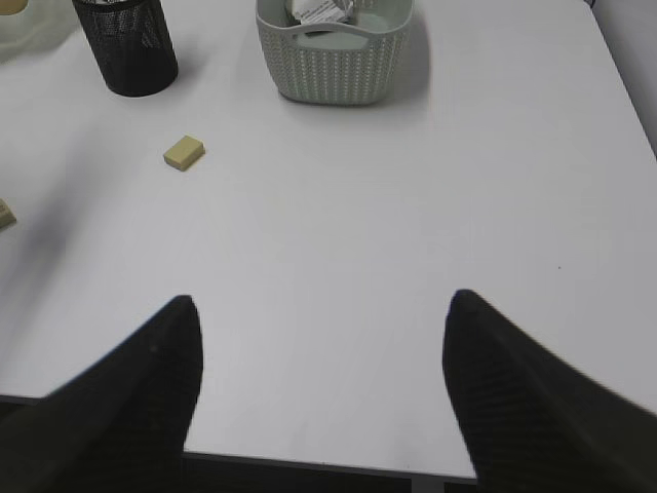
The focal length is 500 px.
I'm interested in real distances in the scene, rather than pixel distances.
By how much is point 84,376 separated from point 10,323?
0.353 m

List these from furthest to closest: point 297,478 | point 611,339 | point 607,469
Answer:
point 611,339
point 297,478
point 607,469

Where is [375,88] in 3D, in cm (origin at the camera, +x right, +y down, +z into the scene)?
(4.4, -13.7, 49.7)

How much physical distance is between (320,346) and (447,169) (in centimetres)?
20.7

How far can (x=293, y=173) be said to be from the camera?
1.517ft

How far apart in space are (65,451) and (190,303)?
5.0cm

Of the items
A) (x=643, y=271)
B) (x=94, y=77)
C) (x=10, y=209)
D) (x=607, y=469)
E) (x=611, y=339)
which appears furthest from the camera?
(x=94, y=77)

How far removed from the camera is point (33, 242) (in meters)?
0.418

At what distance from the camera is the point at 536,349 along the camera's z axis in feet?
0.300

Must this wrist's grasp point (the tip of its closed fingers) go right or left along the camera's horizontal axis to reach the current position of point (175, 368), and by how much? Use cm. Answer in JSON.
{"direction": "left", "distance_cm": 3.0}

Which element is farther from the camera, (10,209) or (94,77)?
(94,77)

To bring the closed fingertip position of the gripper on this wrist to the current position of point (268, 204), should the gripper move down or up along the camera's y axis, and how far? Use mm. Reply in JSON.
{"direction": "up", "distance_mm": 45}

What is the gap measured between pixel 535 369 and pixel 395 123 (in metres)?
0.437

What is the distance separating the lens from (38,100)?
0.527 m

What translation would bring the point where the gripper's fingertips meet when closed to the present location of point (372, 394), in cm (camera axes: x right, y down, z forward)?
(2.9, 8.7, 21.8)

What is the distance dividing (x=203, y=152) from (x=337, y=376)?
0.251m

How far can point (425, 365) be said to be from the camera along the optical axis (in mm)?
351

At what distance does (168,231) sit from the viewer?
42.3 centimetres

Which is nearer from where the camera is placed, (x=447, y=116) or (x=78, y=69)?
(x=447, y=116)

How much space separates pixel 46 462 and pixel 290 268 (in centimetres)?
33.9

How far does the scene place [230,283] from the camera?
39.2 cm

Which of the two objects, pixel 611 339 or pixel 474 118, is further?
pixel 474 118

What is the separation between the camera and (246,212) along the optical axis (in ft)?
1.428

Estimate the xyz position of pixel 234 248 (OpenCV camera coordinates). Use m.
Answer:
(-0.079, 0.017, 0.412)

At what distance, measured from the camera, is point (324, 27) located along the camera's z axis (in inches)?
17.95

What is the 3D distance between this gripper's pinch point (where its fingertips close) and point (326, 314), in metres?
0.257

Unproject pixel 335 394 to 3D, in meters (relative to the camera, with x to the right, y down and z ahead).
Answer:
(0.003, 0.112, 0.339)
